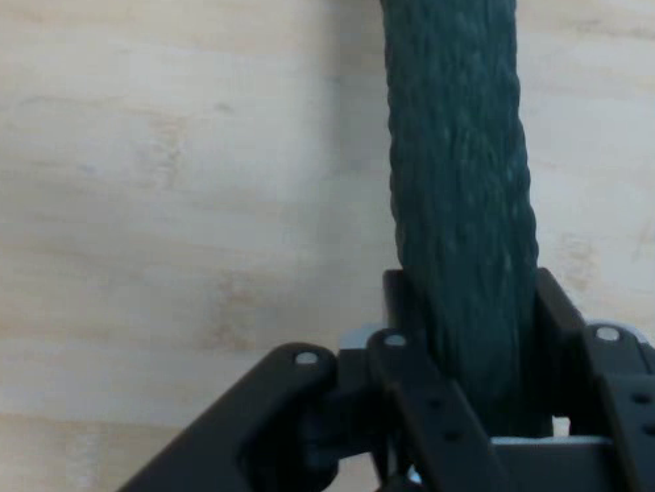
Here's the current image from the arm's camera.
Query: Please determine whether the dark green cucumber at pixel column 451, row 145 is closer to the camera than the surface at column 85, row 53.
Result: Yes
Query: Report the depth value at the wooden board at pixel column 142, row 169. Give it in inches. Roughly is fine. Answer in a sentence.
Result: The range from the camera to the wooden board at pixel column 142, row 169 is 10 inches.
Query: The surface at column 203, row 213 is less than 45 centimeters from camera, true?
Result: Yes
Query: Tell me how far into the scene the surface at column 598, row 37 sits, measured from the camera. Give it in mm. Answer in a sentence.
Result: The distance from the camera to the surface at column 598, row 37 is 275 millimeters.
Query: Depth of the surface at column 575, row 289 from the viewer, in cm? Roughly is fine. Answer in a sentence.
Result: The range from the camera to the surface at column 575, row 289 is 26 centimeters.
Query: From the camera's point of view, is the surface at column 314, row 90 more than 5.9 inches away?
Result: Yes
